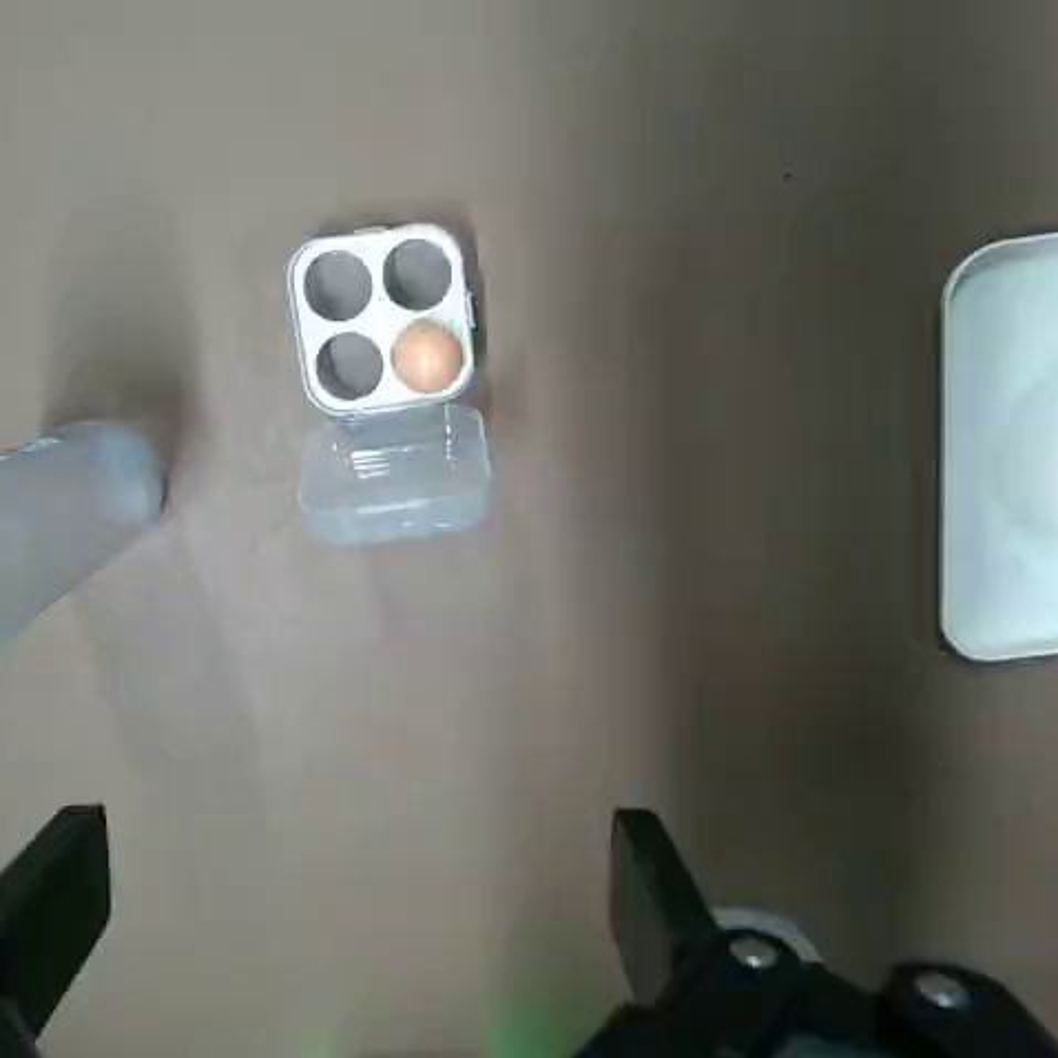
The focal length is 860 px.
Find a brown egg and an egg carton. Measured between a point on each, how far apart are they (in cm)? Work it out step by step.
Brown egg: pixel (430, 359), depth: about 48.3 cm
Egg carton: pixel (359, 286), depth: about 50.9 cm
Gap in the image plane: about 6.4 cm
Depth gap = 50.9 - 48.3 = 2.6 cm
Distance = sqrt(gap in the image plane^2 + depth gap^2) = sqrt(6.4^2 + 2.6^2) = 6.9 cm
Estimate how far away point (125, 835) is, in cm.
62.6
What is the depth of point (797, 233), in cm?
51.3
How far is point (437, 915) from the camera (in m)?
0.634
